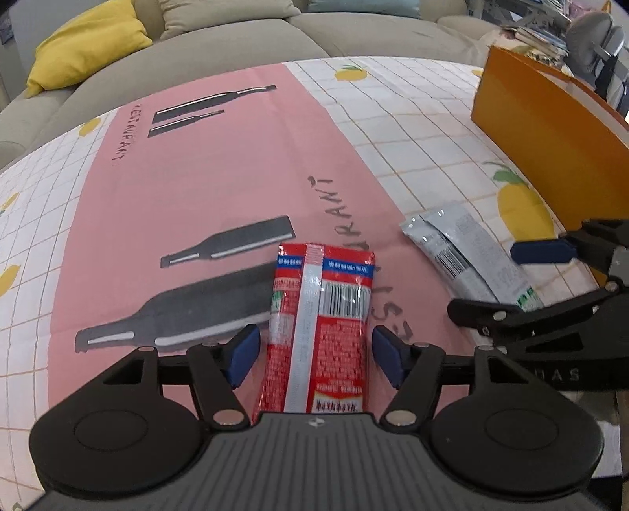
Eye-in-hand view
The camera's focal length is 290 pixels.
Which is the far one, pixel 416,328 or pixel 189,48? Reply in plain English.
pixel 189,48

What's the length of the vector from pixel 416,328 to pixel 319,247? Reply in plain English.
About 73mm, straight-line.

Pixel 116,247 is how far from the camera? Reply in plain English.
About 191mm.

i need the depth for pixel 107,272
Reply in plain English.
Roughly 178mm from the viewpoint.

Check: pixel 342,258 nearer than 320mm to camera? Yes or no?
Yes

